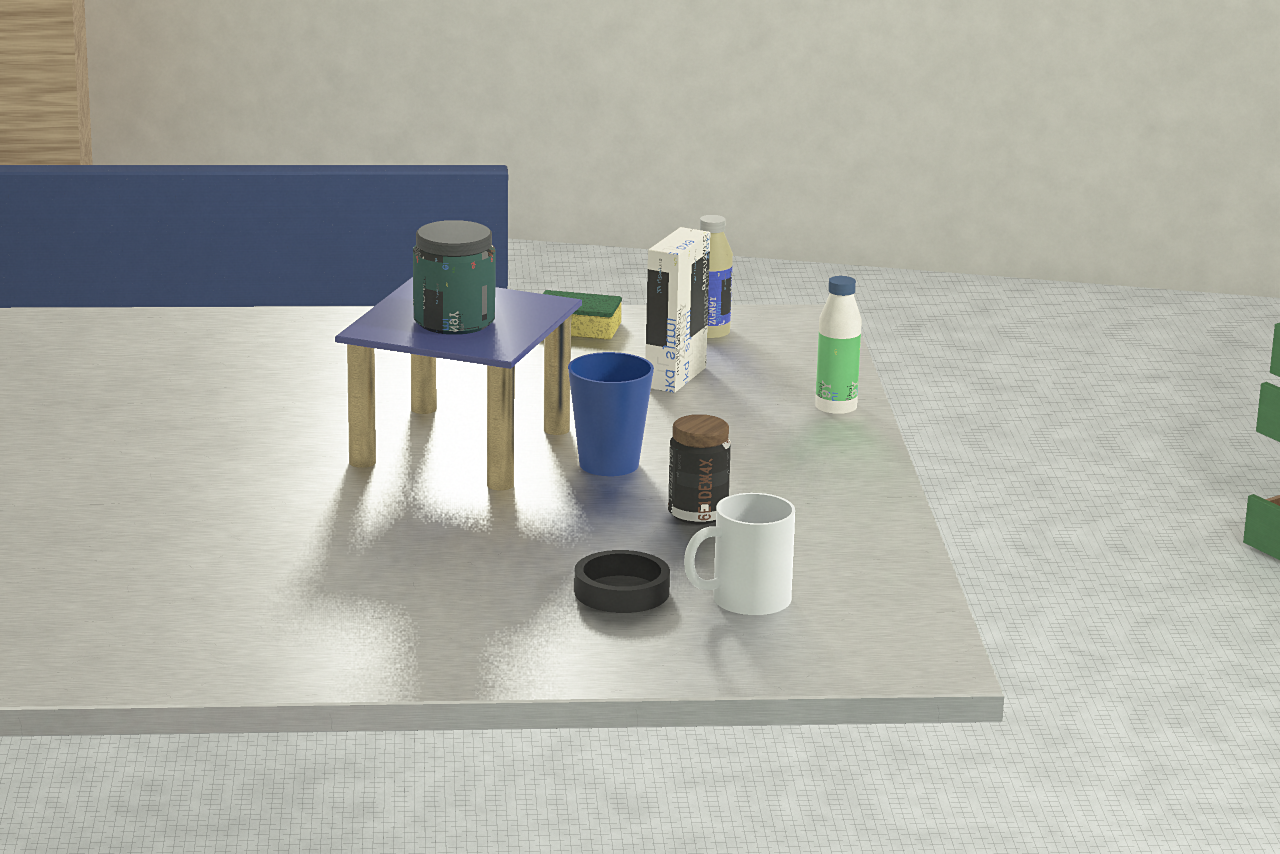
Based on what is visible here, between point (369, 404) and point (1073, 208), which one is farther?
point (1073, 208)

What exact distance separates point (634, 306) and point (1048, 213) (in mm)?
2087

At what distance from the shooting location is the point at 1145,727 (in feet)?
13.18

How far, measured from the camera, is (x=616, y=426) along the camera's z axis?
125.17 inches

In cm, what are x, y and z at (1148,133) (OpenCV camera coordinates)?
(93.4, -53.9, 553.2)

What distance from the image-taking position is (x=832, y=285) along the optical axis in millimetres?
3344

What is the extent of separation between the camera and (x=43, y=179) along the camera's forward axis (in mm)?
4757

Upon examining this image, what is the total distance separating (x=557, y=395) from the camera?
10.807ft

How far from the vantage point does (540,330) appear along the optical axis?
3188 millimetres

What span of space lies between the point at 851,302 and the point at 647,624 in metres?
0.62

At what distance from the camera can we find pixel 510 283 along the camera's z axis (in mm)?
5589

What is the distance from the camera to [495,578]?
9.735 feet

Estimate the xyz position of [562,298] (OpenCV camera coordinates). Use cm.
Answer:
(-8.4, -14.0, 328.1)

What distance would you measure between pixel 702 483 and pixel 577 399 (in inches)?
7.51

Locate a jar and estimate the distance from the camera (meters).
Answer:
(698, 467), 3.067 meters

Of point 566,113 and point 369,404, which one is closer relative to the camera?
point 369,404

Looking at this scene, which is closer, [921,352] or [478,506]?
[478,506]

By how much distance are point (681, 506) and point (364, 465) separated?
362 mm
